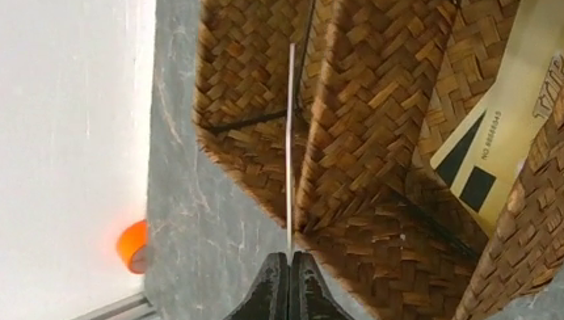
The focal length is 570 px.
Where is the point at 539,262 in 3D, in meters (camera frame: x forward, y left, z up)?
(0.227, -0.106, -0.042)

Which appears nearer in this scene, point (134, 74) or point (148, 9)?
point (148, 9)

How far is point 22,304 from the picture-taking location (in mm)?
660

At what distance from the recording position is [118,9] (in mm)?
517

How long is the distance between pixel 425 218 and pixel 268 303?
21.4cm

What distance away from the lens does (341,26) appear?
217 mm

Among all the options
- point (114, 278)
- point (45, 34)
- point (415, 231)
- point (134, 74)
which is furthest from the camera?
point (114, 278)

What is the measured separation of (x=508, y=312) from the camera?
0.28 metres

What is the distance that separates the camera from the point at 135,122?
0.60 meters

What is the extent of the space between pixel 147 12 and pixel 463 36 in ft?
1.12

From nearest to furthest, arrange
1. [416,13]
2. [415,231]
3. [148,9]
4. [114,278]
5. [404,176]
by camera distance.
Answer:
[416,13]
[415,231]
[404,176]
[148,9]
[114,278]

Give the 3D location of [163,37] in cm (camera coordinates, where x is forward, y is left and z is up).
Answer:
(50.0, 10.2, 10.6)

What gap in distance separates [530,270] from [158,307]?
1.817 feet

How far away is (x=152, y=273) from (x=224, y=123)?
396mm

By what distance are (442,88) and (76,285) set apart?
0.56 meters

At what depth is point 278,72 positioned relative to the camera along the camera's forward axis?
345mm

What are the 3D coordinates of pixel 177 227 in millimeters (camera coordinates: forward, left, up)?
(583, 107, -70)

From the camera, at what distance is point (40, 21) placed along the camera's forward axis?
47.9 centimetres

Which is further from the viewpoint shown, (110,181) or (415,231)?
(110,181)

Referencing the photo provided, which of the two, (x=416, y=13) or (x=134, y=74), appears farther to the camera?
(x=134, y=74)

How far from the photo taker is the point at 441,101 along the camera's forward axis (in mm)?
280

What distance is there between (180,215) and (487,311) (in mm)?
397

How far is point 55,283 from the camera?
670mm
